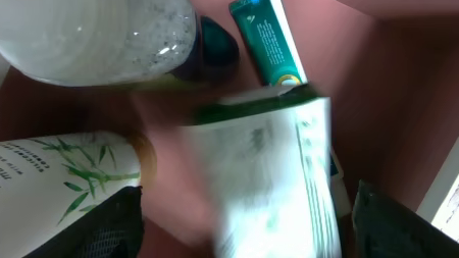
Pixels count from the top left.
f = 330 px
What lateral offset separates the teal packet @ (257, 8) from the gripper's fingertips?

Right: 0.011 meters.

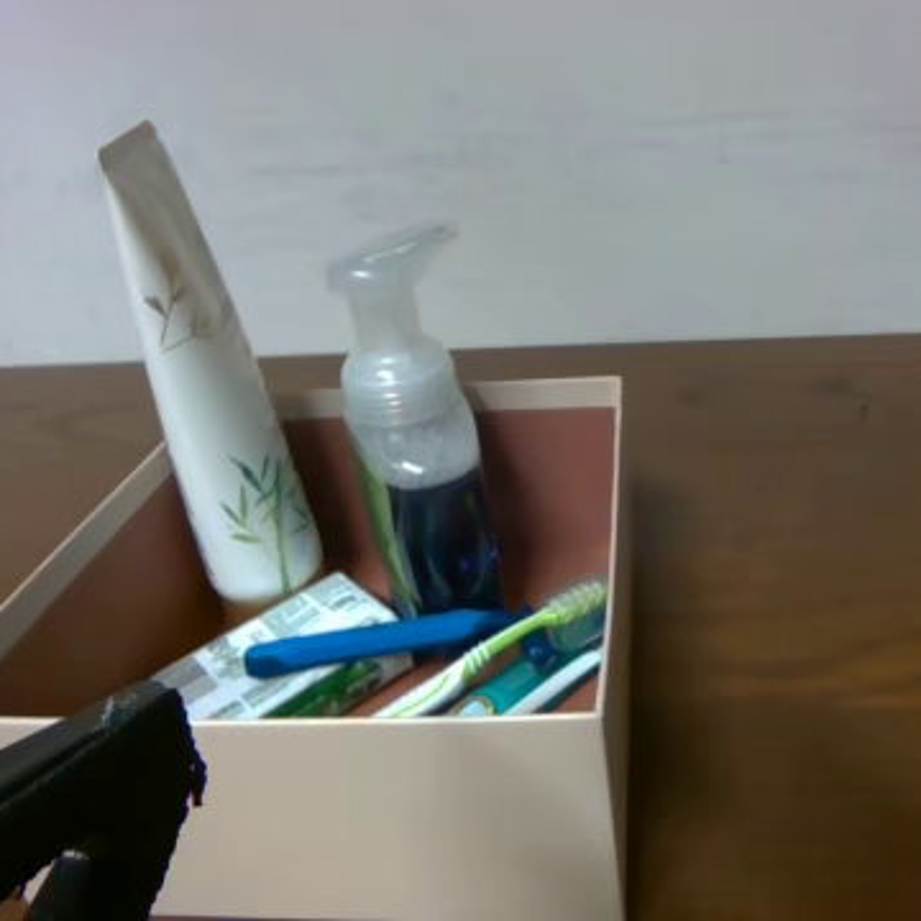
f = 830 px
What lateral offset separates the bottle @ (408, 410) from the gripper's fingertips?

Left: 0.061 meters.

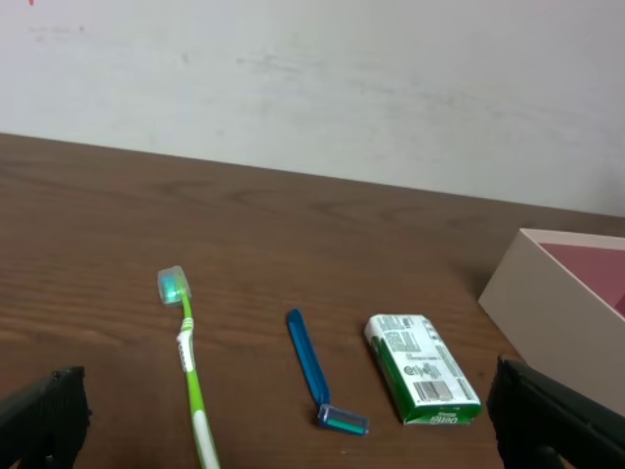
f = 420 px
What lateral offset separates the green toothbrush from the gripper's fingertips?

Left: 0.086 meters.

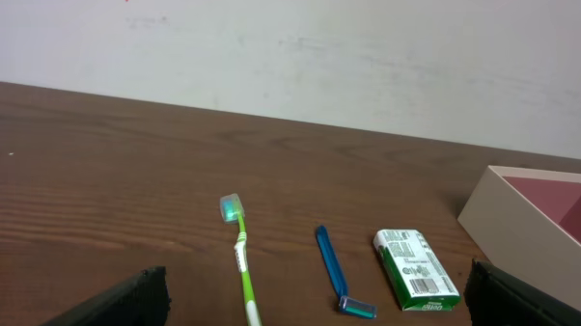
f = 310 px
What lateral offset separates the toothbrush @ (233, 211) from the gripper's fingertips?

Left: 0.086 meters.

